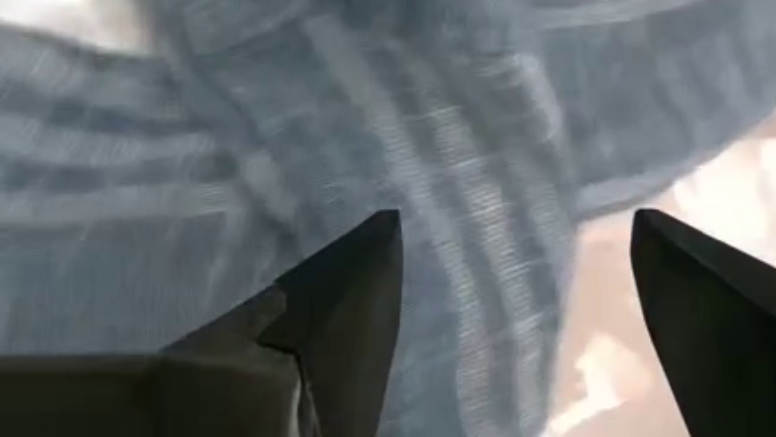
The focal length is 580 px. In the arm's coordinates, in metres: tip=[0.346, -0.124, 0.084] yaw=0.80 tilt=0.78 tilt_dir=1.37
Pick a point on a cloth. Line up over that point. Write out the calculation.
Cloth: at (472, 88)
Spot straight below the gripper: (321, 211)
Offset right in the image ~ 0.018 m
Offset up in the image ~ 0.033 m
Image right, in the arm's axes = (cos(yaw), sin(yaw)) = (cos(0.80), sin(0.80)) = (0.697, 0.717)
Image up, in the arm's axes = (-sin(yaw), cos(yaw)) = (-0.717, 0.697)
Move = offset right * image right + offset up * image up = 0.018 * (0.697, 0.717) + 0.033 * (-0.717, 0.697) = (-0.011, 0.036) m
Target = tip + move = (0.346, -0.124) + (-0.011, 0.036) = (0.335, -0.088) m
Length of the move = sqrt((-0.011)**2 + 0.036**2) = 0.038 m
Lined up before the move (within 0.02 m)? 0.038 >= 0.02, so no
